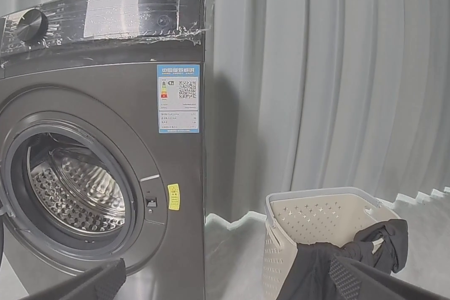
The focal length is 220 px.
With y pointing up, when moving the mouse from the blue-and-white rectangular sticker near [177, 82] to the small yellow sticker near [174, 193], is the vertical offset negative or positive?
Negative
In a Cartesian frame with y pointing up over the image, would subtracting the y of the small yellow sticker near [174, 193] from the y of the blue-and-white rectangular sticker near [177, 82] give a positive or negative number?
Positive
